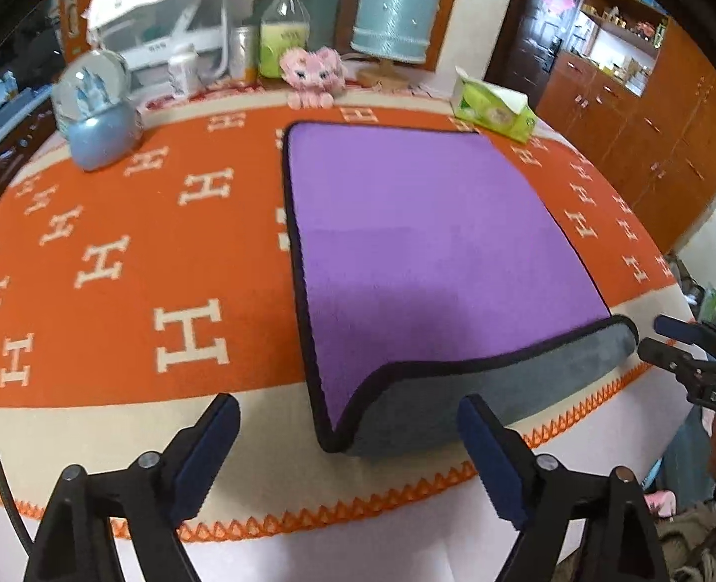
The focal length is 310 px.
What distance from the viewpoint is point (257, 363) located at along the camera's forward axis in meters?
0.164

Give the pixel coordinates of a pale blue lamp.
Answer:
(393, 17)

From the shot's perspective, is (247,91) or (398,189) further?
(247,91)

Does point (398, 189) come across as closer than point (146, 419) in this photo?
No

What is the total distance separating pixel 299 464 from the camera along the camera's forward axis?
136mm

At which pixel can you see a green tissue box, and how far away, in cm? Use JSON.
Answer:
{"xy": [494, 110], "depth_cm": 39.5}

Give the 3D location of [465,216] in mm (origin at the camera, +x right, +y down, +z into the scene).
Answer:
(98, -69, 263)

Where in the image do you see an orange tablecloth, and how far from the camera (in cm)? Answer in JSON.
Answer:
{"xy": [113, 256], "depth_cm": 18.8}

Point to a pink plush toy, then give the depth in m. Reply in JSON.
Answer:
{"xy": [311, 75], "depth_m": 0.335}

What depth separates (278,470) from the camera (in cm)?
13.2

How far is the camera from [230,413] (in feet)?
0.330

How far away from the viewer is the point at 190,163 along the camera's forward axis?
265 mm

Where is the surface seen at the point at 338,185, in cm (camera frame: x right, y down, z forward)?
(-1.6, -9.2, 25.6)

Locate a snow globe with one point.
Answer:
[95, 123]

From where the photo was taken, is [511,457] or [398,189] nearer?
[511,457]

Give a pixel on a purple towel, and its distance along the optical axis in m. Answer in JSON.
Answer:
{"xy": [426, 247], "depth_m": 0.230}

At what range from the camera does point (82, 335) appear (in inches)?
5.85

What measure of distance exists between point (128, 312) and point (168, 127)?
297mm

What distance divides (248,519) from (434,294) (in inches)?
7.01

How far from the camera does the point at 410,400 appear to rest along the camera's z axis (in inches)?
5.51

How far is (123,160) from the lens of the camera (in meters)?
0.265

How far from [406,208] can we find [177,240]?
188 millimetres

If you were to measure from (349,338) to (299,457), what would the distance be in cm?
7.3
